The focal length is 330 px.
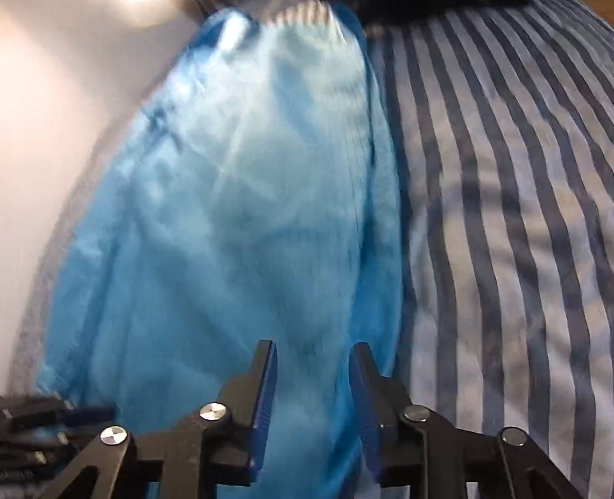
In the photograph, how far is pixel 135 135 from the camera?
0.51 meters

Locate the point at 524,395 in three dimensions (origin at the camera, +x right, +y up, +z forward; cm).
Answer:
(9.7, -6.5, 11.2)

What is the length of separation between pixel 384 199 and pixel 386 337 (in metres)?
0.09

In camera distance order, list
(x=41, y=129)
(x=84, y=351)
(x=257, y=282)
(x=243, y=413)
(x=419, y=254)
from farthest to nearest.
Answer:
(x=41, y=129) → (x=84, y=351) → (x=257, y=282) → (x=419, y=254) → (x=243, y=413)

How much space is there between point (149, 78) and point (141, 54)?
0.334 ft

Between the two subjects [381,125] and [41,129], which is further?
[41,129]

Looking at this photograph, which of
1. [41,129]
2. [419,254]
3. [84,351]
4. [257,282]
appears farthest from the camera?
[41,129]

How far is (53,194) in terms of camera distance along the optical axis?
63.7 cm

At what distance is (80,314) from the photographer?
12.79 inches

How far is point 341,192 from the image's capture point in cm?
21.9

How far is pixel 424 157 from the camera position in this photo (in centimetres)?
20.1

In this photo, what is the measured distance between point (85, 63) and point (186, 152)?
745 millimetres

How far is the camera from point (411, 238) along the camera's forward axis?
0.602 ft

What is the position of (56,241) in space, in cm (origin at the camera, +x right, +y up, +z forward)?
(-54.6, 2.0, 56.3)

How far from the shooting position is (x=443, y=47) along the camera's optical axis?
0.24 meters

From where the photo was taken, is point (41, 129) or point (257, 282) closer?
point (257, 282)

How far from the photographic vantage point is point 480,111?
0.629 ft

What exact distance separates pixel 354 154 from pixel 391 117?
50 mm

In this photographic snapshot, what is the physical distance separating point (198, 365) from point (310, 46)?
346 mm

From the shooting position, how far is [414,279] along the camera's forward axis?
6.79 inches

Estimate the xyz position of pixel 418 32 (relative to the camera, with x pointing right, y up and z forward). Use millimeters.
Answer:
(116, 226, 273)

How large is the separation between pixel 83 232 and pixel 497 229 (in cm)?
51.9
